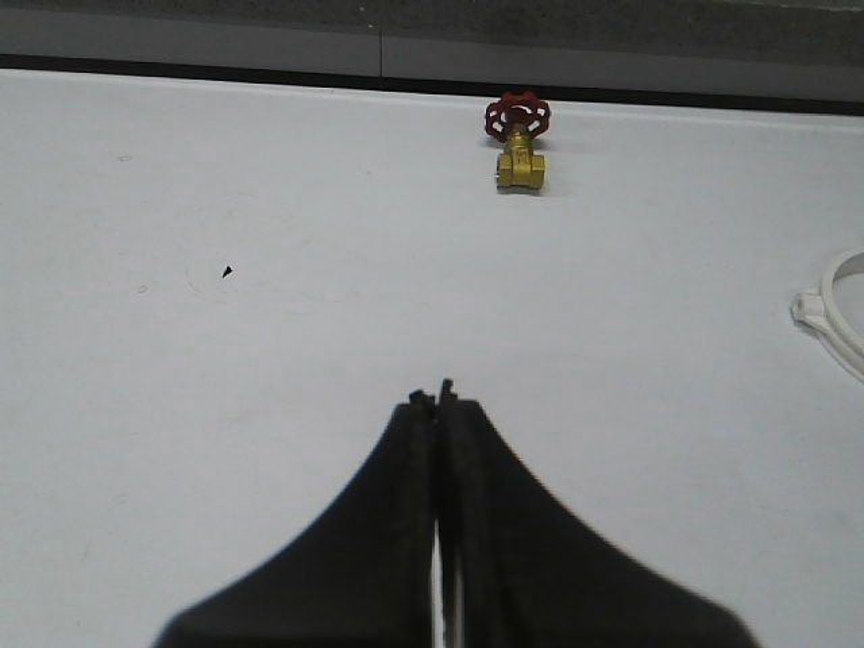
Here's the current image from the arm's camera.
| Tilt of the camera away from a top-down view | 40 deg |
